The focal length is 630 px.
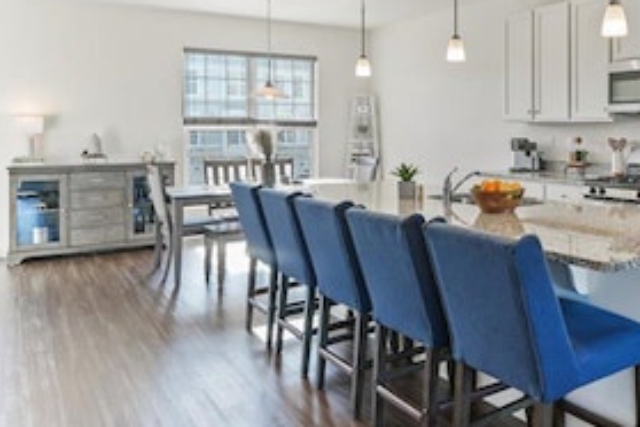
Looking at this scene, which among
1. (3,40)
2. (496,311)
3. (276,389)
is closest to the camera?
(496,311)

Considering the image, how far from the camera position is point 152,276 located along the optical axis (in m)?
6.16

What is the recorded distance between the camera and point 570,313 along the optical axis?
2.24 metres

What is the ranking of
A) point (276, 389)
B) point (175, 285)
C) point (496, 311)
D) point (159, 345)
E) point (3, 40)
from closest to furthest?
point (496, 311)
point (276, 389)
point (159, 345)
point (175, 285)
point (3, 40)

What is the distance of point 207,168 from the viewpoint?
6864 millimetres

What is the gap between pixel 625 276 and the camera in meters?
2.21

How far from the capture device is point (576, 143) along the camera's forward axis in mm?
5303

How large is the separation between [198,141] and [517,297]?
21.2ft

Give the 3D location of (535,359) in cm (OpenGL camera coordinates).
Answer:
(66, -44, -189)

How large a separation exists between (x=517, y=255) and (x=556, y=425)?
1.10 meters

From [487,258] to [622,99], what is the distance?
3.18 metres

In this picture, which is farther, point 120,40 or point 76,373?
point 120,40

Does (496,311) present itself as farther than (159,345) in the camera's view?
No

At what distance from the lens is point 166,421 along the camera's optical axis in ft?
10.6

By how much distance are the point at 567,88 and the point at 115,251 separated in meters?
4.83

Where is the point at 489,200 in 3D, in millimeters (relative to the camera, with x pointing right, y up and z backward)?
(791, 54, -2867)

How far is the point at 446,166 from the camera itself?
279 inches

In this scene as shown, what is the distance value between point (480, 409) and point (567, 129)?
3.29 m

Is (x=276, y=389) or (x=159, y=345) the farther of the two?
(x=159, y=345)

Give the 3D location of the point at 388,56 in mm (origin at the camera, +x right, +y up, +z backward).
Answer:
(894, 2020, -8008)

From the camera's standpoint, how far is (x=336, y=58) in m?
8.35

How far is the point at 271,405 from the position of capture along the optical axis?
3290mm

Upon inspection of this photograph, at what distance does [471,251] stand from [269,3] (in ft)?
18.2
